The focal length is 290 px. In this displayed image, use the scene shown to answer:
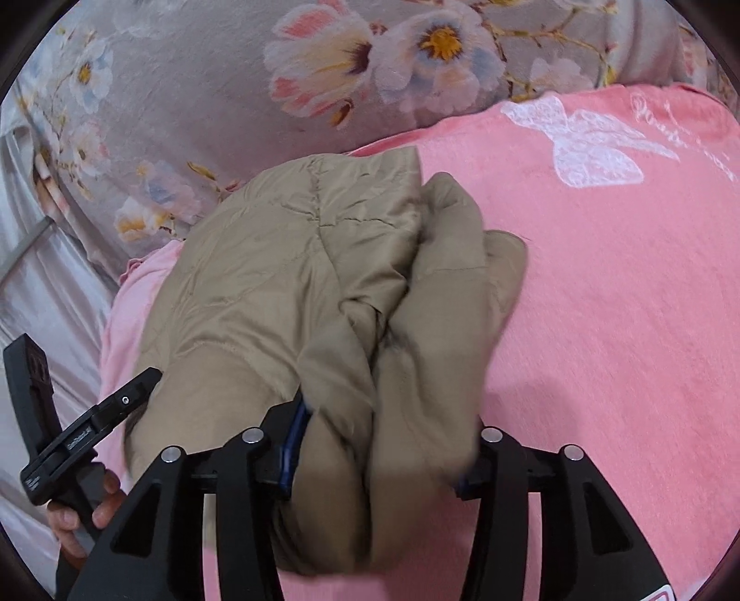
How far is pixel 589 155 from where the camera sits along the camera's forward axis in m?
0.215

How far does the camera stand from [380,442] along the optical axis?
82 mm

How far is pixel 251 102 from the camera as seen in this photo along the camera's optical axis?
324 millimetres

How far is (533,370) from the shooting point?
13.7cm

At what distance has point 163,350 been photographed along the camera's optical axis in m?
0.176

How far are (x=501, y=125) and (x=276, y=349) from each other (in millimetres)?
423

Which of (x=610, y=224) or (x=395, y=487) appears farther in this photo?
(x=610, y=224)

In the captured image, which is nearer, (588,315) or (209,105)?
(588,315)

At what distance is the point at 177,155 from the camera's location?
38.8 centimetres

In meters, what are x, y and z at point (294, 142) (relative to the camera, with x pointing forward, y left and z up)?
(0.408, 0.128, 0.279)

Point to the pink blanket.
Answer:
(624, 300)

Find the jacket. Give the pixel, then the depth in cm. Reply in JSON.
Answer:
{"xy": [286, 259], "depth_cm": 15.5}

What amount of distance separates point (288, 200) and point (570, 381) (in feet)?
0.694

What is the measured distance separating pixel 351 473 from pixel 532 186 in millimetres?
278

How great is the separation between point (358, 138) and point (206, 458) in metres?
0.479

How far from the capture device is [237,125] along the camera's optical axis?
359mm

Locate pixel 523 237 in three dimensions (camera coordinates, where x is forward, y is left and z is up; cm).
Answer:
(19.7, -11.9, 5.6)

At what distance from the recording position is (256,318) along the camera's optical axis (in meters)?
0.137

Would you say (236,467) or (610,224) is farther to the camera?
(610,224)
